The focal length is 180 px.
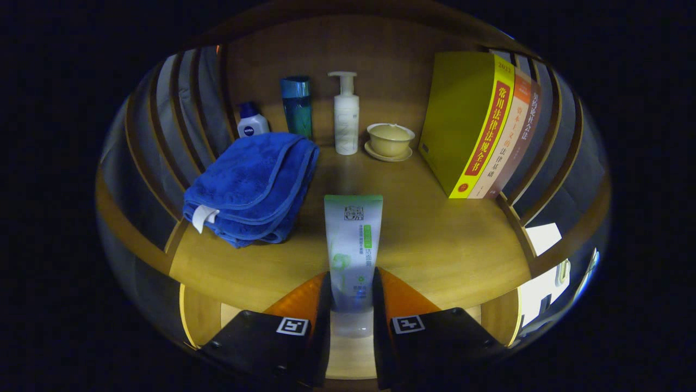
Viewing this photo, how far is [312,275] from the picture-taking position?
177 mm

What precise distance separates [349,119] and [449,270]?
1.024 ft

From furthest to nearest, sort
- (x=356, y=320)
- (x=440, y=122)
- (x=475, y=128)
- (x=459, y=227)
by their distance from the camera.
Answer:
(x=440, y=122), (x=459, y=227), (x=475, y=128), (x=356, y=320)

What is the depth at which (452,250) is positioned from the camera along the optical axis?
0.196m

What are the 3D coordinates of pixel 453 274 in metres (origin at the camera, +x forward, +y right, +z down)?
(0.171, 0.119, 0.097)

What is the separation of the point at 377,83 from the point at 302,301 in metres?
0.376

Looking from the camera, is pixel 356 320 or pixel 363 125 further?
pixel 363 125

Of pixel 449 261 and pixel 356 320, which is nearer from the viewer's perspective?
pixel 356 320

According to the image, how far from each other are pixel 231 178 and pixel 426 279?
0.273 m

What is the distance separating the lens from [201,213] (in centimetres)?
16.8

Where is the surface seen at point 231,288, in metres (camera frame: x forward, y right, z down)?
(0.154, -0.148, 0.118)

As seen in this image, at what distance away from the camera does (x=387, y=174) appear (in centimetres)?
30.9

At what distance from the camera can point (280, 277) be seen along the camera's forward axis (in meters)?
0.173

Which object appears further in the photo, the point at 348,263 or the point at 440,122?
the point at 440,122

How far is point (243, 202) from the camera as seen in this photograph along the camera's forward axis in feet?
0.570

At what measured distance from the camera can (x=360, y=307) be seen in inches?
4.39

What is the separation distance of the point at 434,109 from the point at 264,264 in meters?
0.394

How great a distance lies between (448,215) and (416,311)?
0.202 meters

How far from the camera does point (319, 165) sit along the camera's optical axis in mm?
329

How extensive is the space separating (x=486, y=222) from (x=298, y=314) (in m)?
0.287

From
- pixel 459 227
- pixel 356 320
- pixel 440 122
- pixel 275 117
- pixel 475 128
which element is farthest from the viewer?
pixel 275 117

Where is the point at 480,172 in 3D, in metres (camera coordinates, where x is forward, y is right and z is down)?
(0.220, 0.195, -0.054)

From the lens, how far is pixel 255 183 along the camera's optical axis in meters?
0.186
